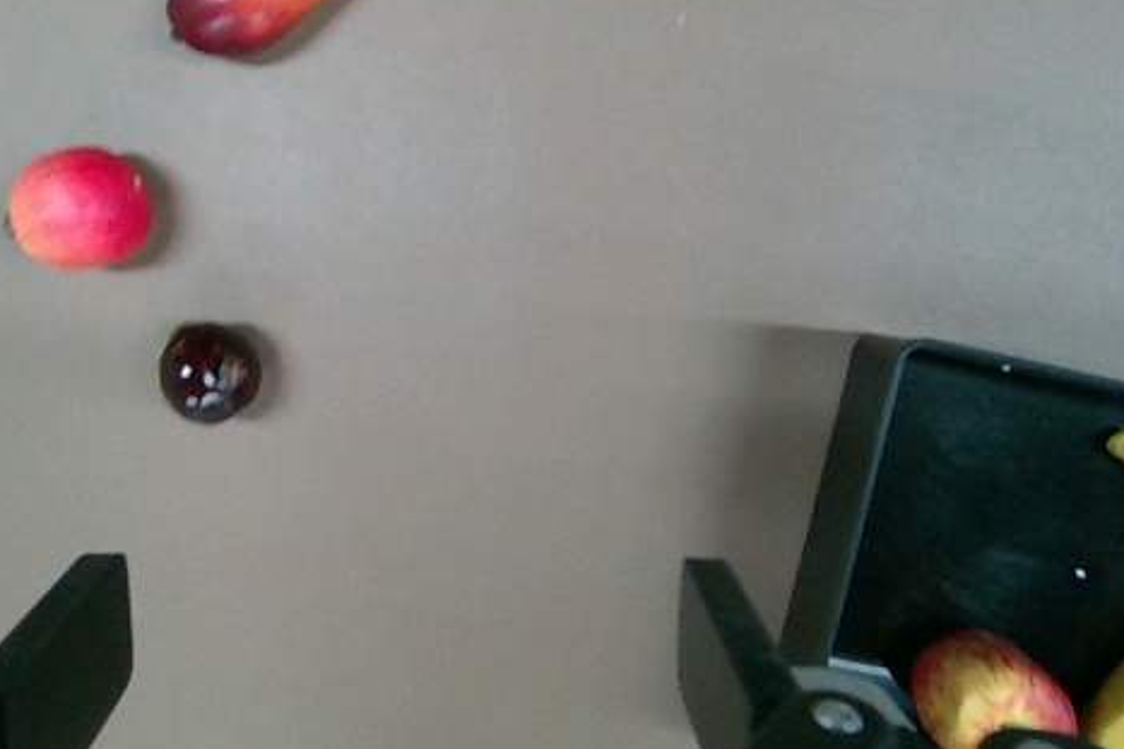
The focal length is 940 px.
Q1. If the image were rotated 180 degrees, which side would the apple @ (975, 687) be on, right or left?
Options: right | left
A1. left

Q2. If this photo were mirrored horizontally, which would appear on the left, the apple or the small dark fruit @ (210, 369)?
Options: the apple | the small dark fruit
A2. the apple

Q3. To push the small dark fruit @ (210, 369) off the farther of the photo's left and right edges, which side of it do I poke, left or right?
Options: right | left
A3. left

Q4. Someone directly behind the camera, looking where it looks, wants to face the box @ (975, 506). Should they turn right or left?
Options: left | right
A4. right

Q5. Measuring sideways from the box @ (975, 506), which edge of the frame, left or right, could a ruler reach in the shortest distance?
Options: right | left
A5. right

